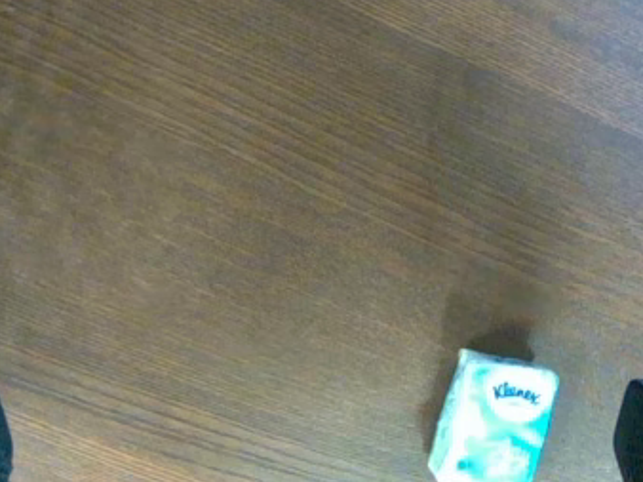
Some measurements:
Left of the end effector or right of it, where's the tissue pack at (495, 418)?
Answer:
right
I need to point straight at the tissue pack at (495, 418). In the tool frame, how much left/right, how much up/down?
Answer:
right: 9.5 cm, down: 17.7 cm
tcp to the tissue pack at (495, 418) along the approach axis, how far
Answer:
17.5 cm
